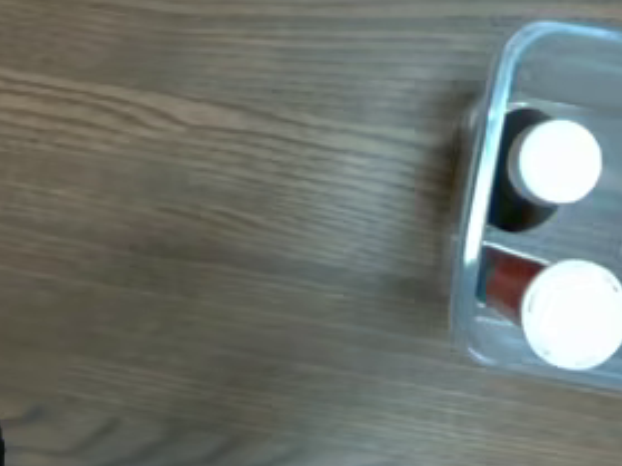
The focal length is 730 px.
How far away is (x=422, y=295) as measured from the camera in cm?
36.5

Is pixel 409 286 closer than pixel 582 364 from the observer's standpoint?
No

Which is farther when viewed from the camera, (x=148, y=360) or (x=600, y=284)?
(x=148, y=360)

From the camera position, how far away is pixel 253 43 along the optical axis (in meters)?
0.361

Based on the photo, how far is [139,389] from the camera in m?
0.367

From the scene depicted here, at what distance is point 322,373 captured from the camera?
0.366 metres

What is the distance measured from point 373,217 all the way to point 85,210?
14.3 cm

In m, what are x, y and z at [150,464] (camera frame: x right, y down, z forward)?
(-0.079, 0.114, 0.368)

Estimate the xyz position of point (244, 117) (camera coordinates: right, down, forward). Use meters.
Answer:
(-0.033, -0.058, 0.362)

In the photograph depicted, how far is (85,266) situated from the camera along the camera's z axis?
0.365 m

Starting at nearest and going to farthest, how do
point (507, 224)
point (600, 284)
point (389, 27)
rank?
point (600, 284) < point (507, 224) < point (389, 27)

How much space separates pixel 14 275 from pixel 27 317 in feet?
0.072

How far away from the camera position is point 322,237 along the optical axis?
364 mm

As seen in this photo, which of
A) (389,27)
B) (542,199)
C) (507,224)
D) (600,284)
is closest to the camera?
(600,284)

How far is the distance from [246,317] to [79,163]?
0.369 feet

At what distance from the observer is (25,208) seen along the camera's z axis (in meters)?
0.364

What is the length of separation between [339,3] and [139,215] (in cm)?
14.6

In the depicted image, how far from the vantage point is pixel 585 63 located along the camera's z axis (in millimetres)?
360

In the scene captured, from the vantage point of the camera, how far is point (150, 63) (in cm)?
36.1

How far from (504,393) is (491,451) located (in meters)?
0.030

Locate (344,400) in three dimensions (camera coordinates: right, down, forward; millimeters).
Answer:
(17, 83, 367)

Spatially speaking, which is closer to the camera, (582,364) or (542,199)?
(582,364)
